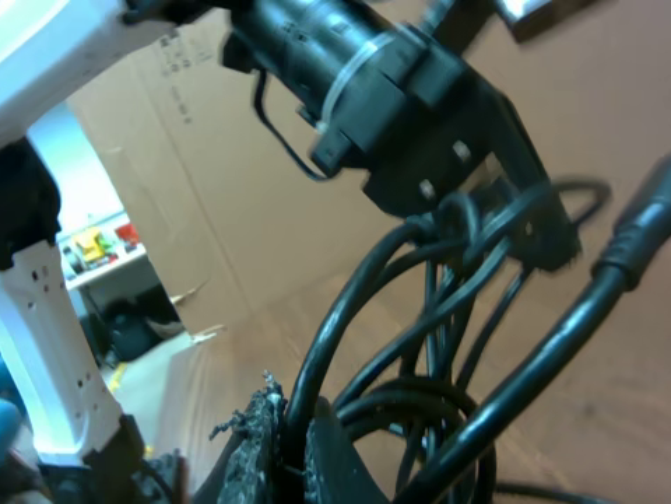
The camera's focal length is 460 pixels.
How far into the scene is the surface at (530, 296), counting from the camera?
~66.9 cm.

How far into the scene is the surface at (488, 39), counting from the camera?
~87.6 cm.

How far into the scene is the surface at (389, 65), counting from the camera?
~17.1 cm.

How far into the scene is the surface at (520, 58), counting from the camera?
~81.1 cm.

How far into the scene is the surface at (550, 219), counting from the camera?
~18.9 cm.

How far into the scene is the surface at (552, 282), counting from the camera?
~68.1 cm.

